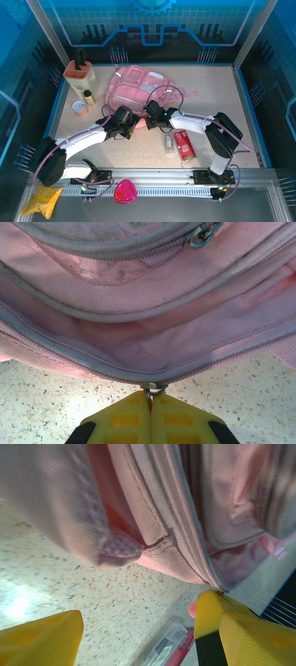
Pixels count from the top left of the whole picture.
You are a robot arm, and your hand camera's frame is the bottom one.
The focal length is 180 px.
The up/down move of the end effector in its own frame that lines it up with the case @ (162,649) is 15.1 cm down.
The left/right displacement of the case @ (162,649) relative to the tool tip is 1.6 cm to the right.
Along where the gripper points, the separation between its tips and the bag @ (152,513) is 0.7 cm.
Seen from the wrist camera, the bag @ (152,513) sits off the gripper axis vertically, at 5.4 cm up.
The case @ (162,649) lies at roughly 24.2 cm from the camera.
